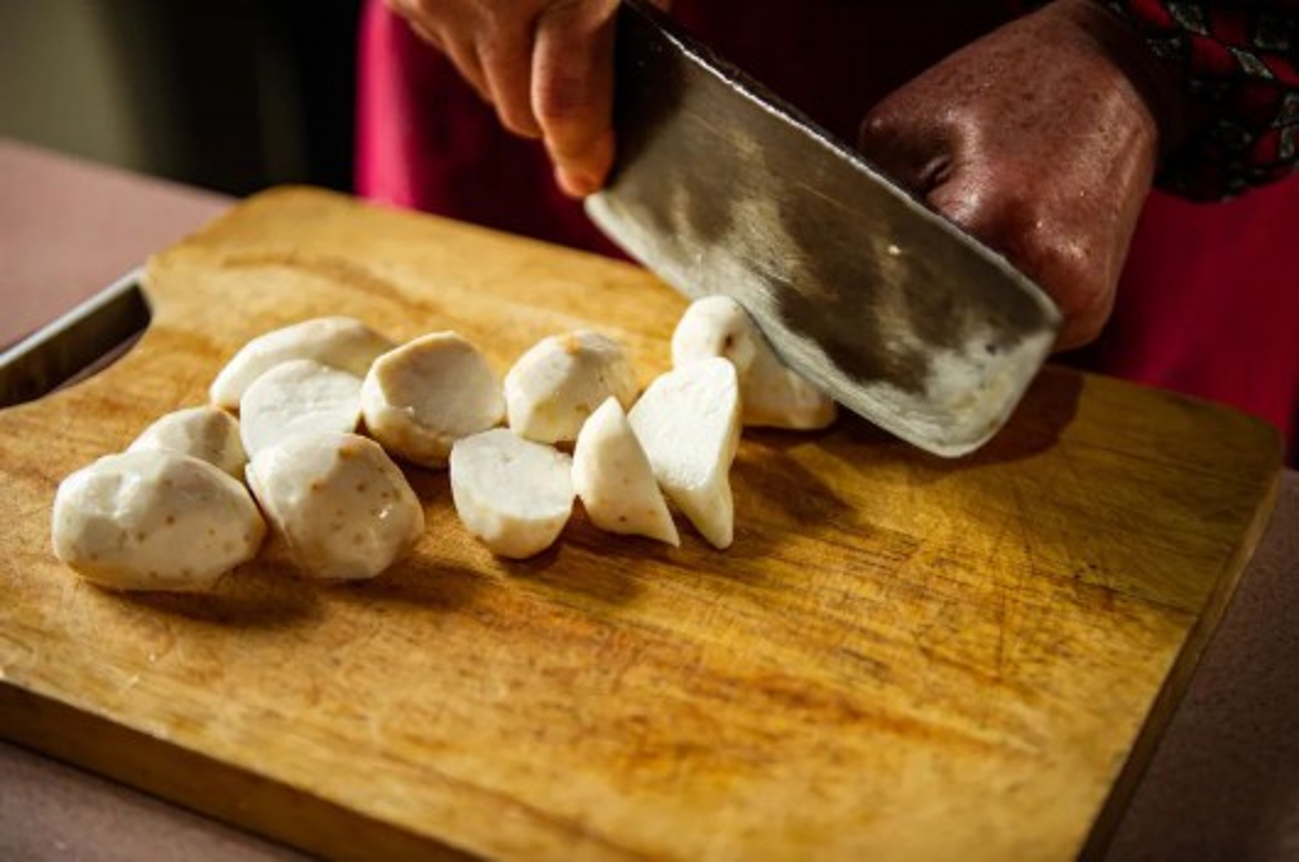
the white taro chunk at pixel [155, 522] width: 40 mm
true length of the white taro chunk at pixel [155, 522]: 62 mm
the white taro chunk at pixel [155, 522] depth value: 666 mm
